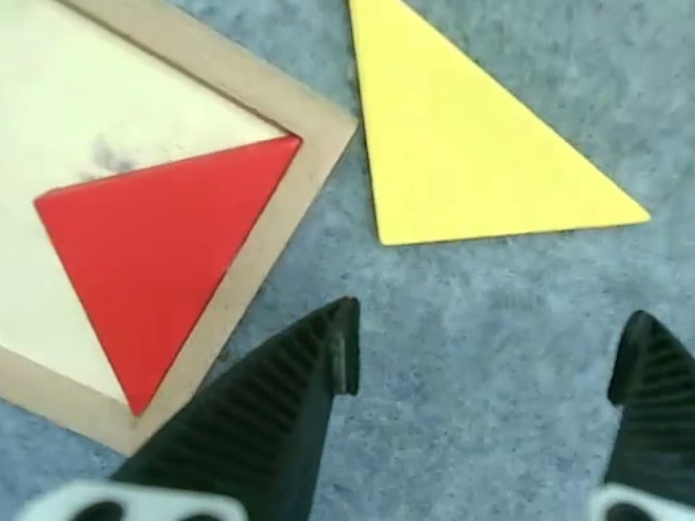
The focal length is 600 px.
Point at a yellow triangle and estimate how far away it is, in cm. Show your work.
Pixel: (465, 164)
Opposite edges: (378, 226), (499, 86)
Size in pixels = sqrt((499 - 378)**2 + (226 - 86)**2) = 185 px
Physical size ~ 4.6 cm
Depth = focal length * physical size / size in pixels = 600 * 4.6 / 185 = 14.9 cm
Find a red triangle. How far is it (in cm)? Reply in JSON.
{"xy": [147, 240], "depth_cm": 15.1}
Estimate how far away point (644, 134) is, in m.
0.15
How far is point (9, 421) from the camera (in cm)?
18.5
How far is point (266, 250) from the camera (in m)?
0.15
